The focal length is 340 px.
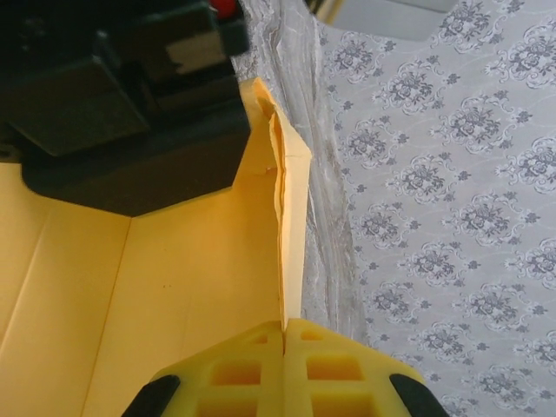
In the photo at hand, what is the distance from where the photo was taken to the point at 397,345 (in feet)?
1.66

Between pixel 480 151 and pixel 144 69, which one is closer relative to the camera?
pixel 144 69

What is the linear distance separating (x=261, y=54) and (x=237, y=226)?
228 mm

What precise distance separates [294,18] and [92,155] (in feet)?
1.18

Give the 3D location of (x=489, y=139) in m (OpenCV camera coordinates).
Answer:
(0.247, -0.082, 0.395)

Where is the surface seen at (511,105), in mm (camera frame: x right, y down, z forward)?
(261, -116, 378)

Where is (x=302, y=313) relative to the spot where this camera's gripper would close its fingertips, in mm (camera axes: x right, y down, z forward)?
(22, 66, 237)

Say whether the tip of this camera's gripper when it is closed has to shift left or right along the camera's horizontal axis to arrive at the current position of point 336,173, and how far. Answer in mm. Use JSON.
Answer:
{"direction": "right", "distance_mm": 74}

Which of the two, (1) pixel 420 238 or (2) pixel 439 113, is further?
(1) pixel 420 238

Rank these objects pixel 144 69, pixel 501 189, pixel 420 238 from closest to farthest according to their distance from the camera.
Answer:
pixel 144 69, pixel 501 189, pixel 420 238

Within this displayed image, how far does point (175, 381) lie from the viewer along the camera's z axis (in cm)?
6.2

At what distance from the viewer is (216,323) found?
13.0cm

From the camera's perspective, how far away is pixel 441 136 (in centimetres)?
41.7

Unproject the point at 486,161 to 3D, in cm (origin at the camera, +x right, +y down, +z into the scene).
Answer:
(24.7, -5.7, 40.2)

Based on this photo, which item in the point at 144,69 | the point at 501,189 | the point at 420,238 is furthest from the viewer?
the point at 420,238

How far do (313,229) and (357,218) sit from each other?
14.6 cm

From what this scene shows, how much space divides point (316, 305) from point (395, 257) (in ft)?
0.58

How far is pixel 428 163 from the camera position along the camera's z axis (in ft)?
1.41

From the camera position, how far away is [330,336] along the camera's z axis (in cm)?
8.0

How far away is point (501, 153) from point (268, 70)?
28.8 centimetres

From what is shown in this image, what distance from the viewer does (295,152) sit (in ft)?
0.34

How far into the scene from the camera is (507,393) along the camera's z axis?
1.477 ft

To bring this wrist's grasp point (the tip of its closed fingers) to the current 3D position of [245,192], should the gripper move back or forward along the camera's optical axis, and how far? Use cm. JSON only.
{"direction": "forward", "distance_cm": 4.3}

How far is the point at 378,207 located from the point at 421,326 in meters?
0.18

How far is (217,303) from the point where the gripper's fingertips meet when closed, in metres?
0.04

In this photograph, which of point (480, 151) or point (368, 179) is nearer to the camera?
point (480, 151)

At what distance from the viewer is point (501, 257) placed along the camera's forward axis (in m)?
0.42
